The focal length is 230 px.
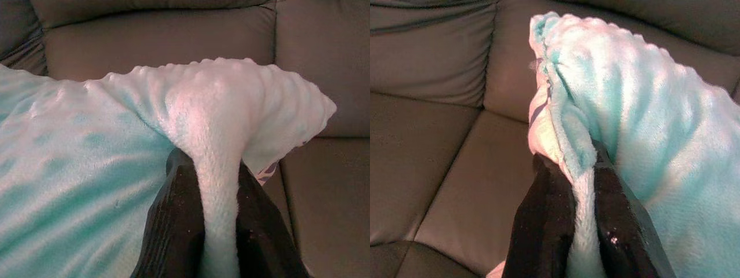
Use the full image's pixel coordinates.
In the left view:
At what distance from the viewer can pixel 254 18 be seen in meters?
0.47

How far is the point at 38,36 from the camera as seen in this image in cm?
57.0

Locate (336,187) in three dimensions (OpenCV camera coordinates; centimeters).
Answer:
(24.2, 8.2, 37.2)

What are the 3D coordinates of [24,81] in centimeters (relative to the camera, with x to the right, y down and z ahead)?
(-12.0, -4.1, 17.2)

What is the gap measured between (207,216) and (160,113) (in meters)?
0.06

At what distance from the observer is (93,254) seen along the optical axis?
0.09m

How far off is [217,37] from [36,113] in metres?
0.41

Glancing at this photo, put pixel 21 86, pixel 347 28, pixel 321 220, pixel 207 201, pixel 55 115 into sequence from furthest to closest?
pixel 347 28 > pixel 321 220 > pixel 21 86 > pixel 55 115 > pixel 207 201

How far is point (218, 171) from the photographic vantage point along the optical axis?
66 mm

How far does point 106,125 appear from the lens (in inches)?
4.41

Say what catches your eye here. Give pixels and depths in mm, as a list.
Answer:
- fluffy aqua pillow (87, 151): 104 mm
- grey leather sofa (172, 35): 484 mm

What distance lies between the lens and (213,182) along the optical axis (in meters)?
0.07

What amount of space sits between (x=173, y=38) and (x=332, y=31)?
299 mm

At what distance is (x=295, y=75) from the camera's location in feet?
0.45

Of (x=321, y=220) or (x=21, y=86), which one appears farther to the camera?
(x=321, y=220)

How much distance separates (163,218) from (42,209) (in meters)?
0.06

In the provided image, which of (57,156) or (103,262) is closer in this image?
(103,262)

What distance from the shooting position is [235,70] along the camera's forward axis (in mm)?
113
